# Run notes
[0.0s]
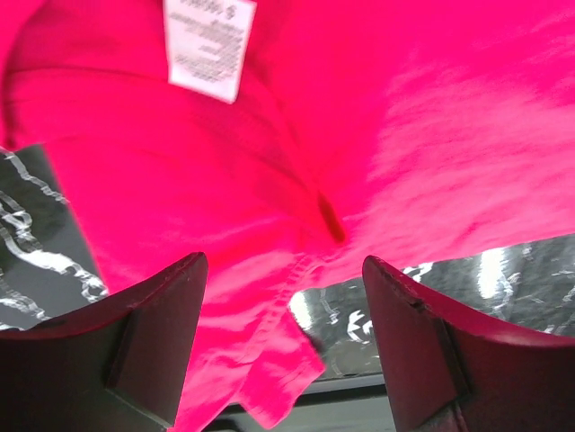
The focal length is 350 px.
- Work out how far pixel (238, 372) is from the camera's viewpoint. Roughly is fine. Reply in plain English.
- As far as I can tell, pixel (238, 372) is 24 cm from the camera.
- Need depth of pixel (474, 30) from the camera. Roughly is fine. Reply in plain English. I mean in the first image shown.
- Relative to the camera, pixel (474, 30) sits at a depth of 13 cm.
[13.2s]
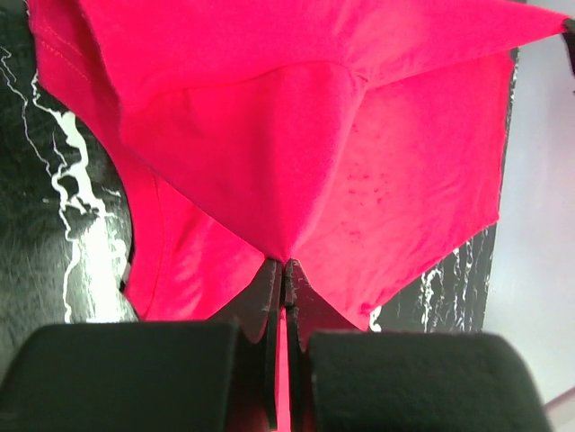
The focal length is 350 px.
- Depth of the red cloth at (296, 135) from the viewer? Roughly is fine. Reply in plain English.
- The depth of the red cloth at (296, 135) is 18 cm.
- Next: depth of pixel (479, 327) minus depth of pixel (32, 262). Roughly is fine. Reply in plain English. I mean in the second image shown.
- The extra depth of pixel (479, 327) over pixel (32, 262) is 53 cm.
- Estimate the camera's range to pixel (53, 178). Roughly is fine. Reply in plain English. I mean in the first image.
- From where the picture was taken, pixel (53, 178) is about 17 cm away.
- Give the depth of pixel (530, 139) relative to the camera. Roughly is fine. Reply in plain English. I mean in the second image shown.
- Pixel (530, 139) has a depth from the camera of 67 cm.
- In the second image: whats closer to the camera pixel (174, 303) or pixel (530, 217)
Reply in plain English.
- Of pixel (174, 303) and pixel (530, 217), nearest the camera position is pixel (174, 303).
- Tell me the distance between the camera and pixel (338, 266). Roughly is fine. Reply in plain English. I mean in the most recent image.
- The depth at pixel (338, 266) is 38 cm.
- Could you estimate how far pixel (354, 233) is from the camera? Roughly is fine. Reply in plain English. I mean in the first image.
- Pixel (354, 233) sits 19 cm from the camera.
